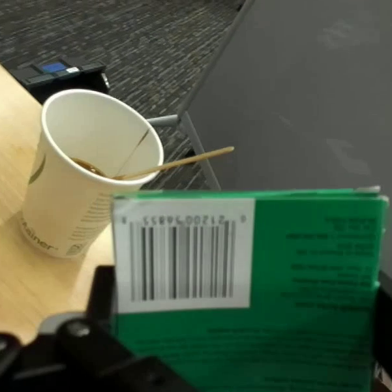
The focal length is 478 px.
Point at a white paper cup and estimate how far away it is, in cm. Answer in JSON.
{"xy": [66, 202], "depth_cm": 32.0}
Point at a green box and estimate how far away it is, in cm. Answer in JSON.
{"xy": [313, 261], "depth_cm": 14.8}
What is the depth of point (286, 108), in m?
1.525
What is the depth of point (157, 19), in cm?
321.5
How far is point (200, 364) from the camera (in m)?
0.158
